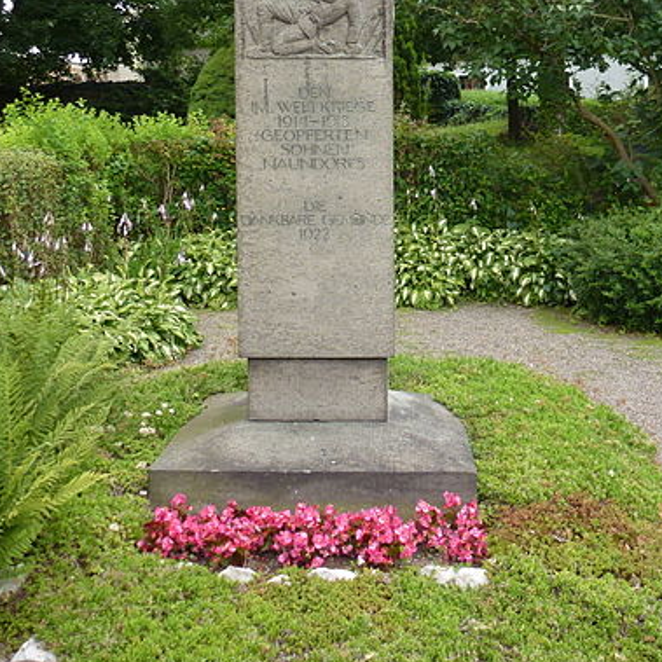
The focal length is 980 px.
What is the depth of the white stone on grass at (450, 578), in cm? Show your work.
Opposite edges: (420, 572), (488, 576)
Physical size ≈ 27.7 cm
Size in pixels = √((488 - 420)² + (576 - 572)²) = 68 px
Depth = focal length × physical size / size in pixels = 980 × 27.7 / 68 = 399.2 cm
